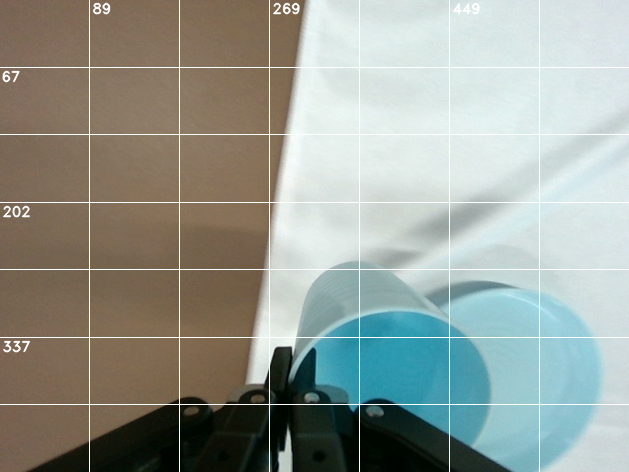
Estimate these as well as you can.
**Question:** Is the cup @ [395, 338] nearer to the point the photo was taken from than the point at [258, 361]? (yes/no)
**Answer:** Yes

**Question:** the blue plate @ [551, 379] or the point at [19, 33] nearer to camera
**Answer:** point at [19, 33]

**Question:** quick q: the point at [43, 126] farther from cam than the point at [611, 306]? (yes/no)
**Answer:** No

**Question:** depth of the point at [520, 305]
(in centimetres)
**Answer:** 31.2

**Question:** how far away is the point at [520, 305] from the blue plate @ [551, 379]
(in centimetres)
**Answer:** 7.8

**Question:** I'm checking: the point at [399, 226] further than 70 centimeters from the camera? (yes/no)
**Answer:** No

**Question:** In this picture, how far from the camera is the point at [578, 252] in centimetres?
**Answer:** 31.1

